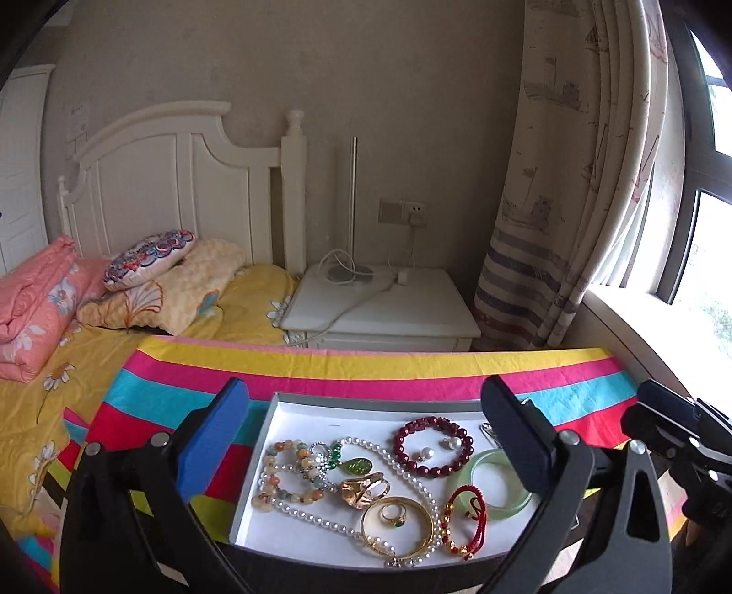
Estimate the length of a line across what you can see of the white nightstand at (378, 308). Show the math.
Real size ≈ 51.8 cm
Opposite edges: (289, 306), (468, 310)
Apparent size = √((468 − 289)² + (310 − 306)²) = 179 px
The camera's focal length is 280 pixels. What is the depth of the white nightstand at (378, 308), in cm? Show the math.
Depth = focal length × real size / apparent size = 280 × 51.8 / 179 = 81.0 cm
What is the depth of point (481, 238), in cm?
99.9
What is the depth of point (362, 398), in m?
0.322
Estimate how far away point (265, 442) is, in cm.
23.6
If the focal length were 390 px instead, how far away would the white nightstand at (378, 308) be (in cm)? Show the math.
Depth = focal length × real size / apparent size = 390 × 51.8 / 179 = 112.9 cm
